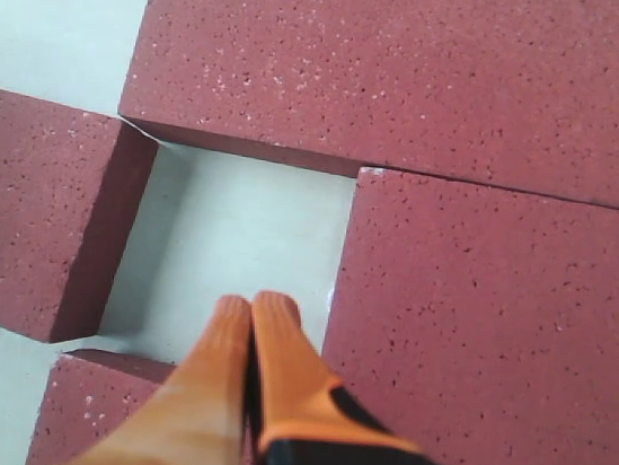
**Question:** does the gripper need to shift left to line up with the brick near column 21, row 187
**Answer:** yes

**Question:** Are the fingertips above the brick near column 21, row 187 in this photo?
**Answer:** No.

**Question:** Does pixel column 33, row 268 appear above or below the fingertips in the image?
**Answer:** In the image, pixel column 33, row 268 is above the fingertips.

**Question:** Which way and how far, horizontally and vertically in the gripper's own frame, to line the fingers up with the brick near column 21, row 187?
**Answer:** You'd move 0.123 m to the left and 0.033 m down.

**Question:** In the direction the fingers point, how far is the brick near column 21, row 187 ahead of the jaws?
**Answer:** 0.181 m along the approach axis.

